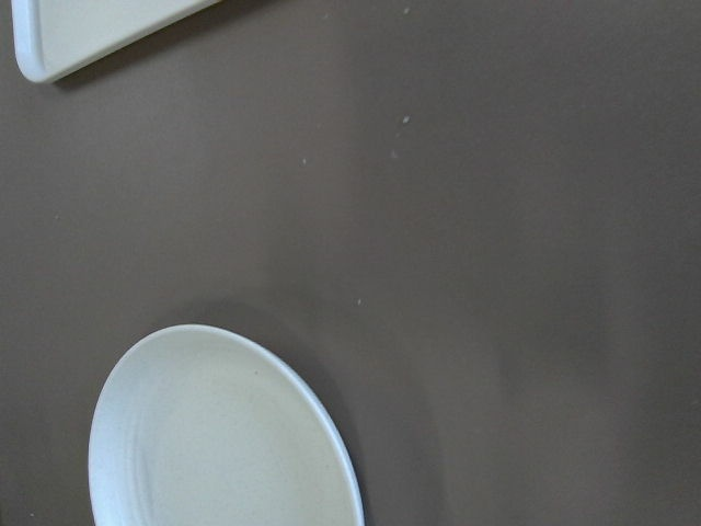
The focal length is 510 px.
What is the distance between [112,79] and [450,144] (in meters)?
0.249

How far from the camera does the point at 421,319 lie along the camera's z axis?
0.798 ft

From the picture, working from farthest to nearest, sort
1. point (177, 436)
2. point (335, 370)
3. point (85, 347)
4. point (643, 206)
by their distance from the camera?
1. point (85, 347)
2. point (177, 436)
3. point (335, 370)
4. point (643, 206)

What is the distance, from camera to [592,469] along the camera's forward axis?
208mm

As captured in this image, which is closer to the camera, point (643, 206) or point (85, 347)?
point (643, 206)

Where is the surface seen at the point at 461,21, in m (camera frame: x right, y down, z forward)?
(0.050, -0.110, 0.232)

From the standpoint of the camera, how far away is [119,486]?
32.6 centimetres

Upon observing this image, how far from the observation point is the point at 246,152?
0.292 metres

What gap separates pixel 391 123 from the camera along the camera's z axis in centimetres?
24.9

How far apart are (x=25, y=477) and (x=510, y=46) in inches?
18.35

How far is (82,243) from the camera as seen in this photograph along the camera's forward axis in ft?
1.199

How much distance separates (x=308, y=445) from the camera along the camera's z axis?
10.53 inches

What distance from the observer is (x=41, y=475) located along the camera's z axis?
39.7 cm

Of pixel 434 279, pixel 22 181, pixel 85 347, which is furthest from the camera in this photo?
pixel 22 181

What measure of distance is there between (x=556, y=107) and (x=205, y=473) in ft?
0.906

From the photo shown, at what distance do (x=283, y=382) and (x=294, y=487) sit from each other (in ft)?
0.189

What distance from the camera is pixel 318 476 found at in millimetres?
265

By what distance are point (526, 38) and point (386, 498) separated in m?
0.225

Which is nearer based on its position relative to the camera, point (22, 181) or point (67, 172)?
point (67, 172)

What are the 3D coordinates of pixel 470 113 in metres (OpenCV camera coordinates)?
(0.054, -0.067, 0.230)

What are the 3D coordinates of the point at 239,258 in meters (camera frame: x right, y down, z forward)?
(-0.066, -0.002, 0.296)

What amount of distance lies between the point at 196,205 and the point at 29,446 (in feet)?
0.857

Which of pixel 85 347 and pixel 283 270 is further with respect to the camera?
pixel 85 347
